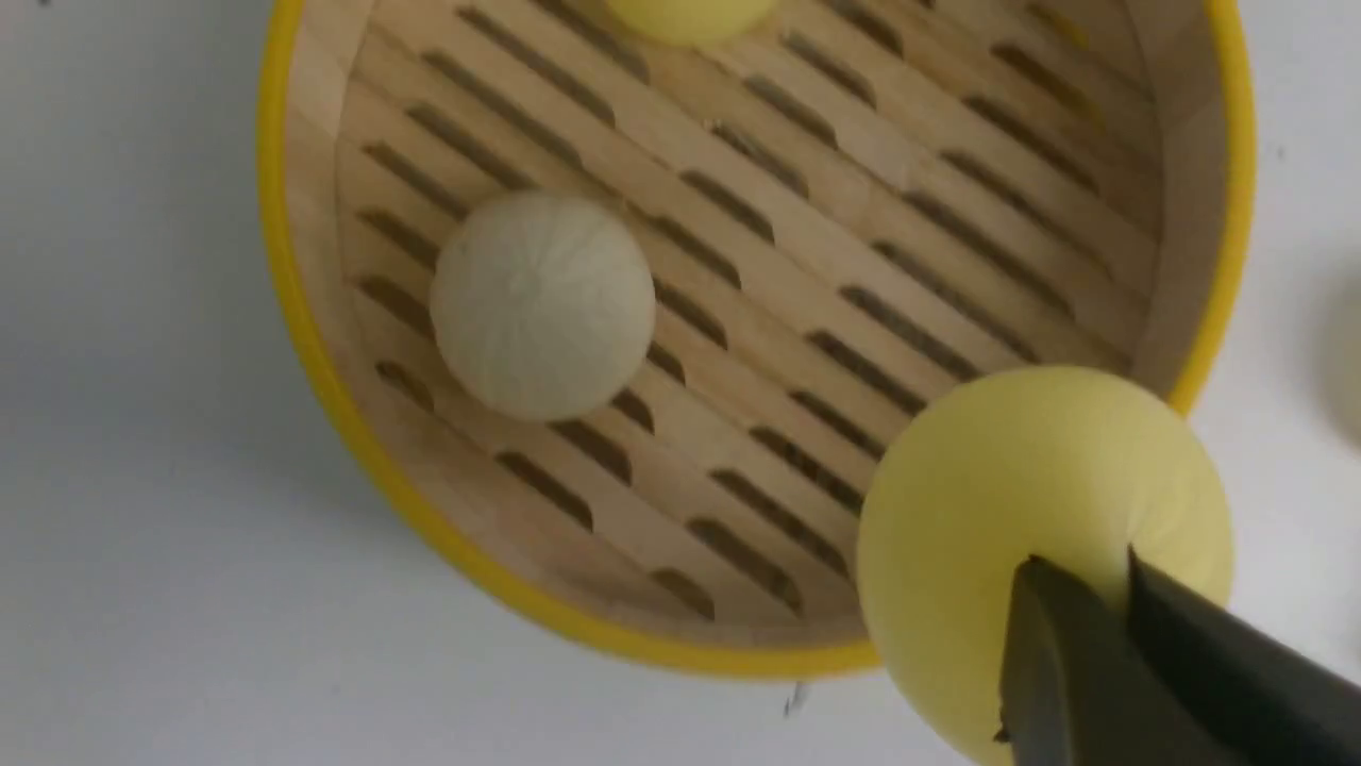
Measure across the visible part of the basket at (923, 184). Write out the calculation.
Actual span ≈ 20.0 cm
Opposite edges: (293, 338), (1221, 338)
Apparent span = 1221 − 293 = 928 px
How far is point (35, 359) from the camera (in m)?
0.280
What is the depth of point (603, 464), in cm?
24.8
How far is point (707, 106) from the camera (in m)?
0.250
